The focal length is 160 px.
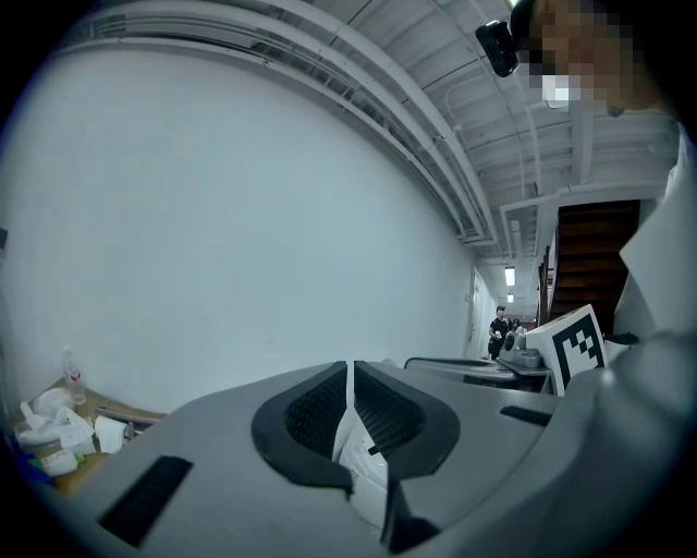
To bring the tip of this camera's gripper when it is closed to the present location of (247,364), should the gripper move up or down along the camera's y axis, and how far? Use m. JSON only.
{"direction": "down", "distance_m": 0.289}

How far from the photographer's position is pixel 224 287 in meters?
0.539

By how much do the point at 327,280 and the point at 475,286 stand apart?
9.261 ft

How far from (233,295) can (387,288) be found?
863mm

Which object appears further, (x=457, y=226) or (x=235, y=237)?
(x=457, y=226)

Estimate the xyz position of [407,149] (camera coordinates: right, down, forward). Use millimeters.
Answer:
(479, -1054, 1085)

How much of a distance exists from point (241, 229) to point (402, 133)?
1.370 metres

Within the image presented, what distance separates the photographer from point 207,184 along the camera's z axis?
487 mm

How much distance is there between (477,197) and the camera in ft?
4.230

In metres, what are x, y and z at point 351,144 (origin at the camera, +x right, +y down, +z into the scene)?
(0.018, -0.938, 0.949)

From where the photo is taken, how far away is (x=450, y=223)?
6.124 feet

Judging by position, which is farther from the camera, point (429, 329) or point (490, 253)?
point (490, 253)

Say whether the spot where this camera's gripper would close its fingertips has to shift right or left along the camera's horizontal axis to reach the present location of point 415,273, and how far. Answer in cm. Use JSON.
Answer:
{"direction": "right", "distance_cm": 53.5}

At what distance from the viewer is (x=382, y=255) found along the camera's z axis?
1.055 m

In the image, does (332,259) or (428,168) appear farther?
(428,168)

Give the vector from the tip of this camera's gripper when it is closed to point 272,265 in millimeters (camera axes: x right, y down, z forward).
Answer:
(-326, -115, 545)

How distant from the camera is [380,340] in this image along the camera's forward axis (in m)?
1.011

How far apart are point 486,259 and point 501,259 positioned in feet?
0.942

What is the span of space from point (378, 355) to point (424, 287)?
2.389ft

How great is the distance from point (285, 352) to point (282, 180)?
2.604 feet

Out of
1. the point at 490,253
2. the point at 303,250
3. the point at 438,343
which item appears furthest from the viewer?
the point at 490,253

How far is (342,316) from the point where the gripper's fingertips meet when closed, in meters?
0.755

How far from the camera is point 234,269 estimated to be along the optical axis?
0.564 metres

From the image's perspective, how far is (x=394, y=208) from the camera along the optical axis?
116.8cm

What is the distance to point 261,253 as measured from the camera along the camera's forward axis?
0.630m

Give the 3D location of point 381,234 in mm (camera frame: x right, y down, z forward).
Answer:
(220, -300, 1060)

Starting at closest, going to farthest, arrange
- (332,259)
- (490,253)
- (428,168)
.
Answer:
(332,259), (428,168), (490,253)
